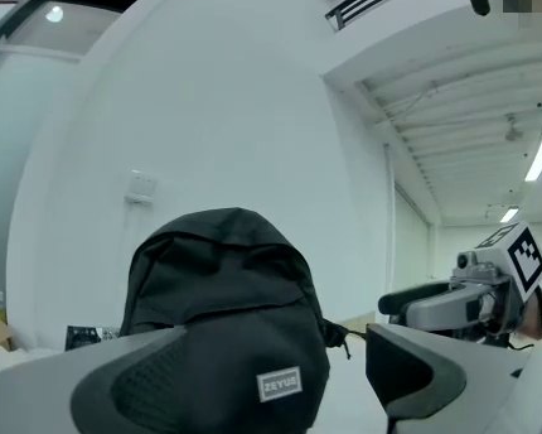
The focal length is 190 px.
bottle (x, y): Bottle not visible.
distance from camera to the surface at x=421, y=269: 340 cm.
black backpack (x, y): x=224, y=297
the surface at x=185, y=148 z-depth: 62 cm.
